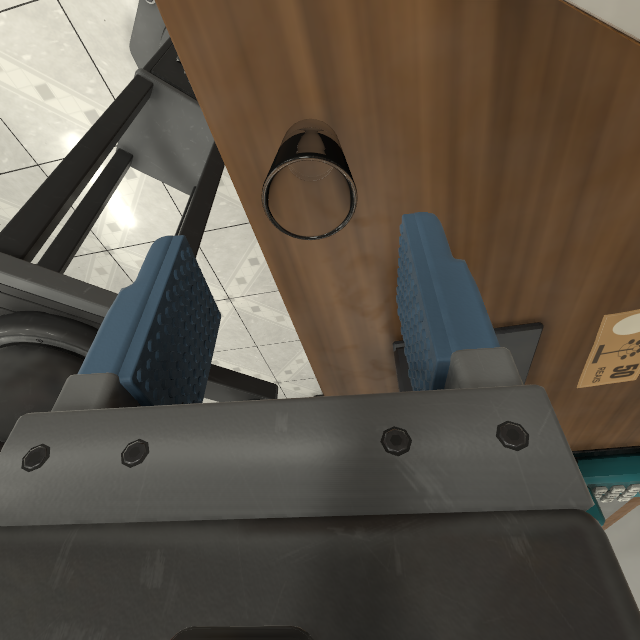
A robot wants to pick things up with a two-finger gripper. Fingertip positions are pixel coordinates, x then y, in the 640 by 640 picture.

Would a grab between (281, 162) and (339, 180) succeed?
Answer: No

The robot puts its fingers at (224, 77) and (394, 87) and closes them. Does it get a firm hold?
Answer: No

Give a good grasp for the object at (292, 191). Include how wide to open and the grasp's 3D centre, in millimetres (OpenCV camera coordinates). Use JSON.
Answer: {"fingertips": [[247, 168], [373, 173]], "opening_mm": 71, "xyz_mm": [-5, -84, 221]}

